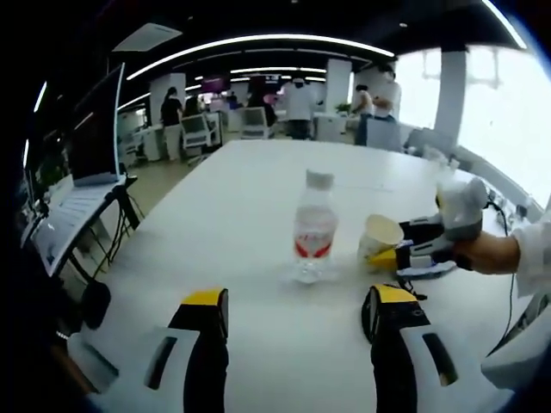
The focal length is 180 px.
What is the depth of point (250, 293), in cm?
25.3
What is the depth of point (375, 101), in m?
1.75
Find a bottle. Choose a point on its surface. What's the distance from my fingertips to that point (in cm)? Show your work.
Where the fingertips would meet: at (290, 282), depth ≈ 12.4 cm
Bottle: at (316, 219), depth ≈ 20.5 cm
Forward = object depth - fingertip depth = 20.5 - 12.4 = 8.1 cm
Right of the fingertips ≈ 2.8 cm
Down from the fingertips ≈ -4.2 cm
Straight-line distance = sqrt(forward^2 + right^2 + down^2) = sqrt(8.1^2 + 2.8^2 + (-4.2)^2) = 9.5 cm
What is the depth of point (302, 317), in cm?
22.6
